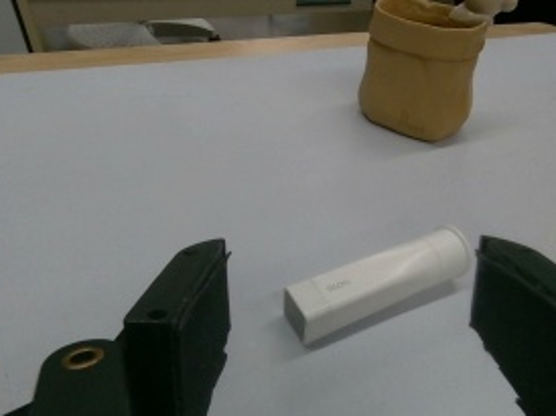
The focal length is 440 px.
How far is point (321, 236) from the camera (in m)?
0.238
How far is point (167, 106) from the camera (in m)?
0.326
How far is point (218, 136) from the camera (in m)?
0.302
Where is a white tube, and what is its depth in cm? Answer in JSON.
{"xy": [356, 289], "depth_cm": 18.6}
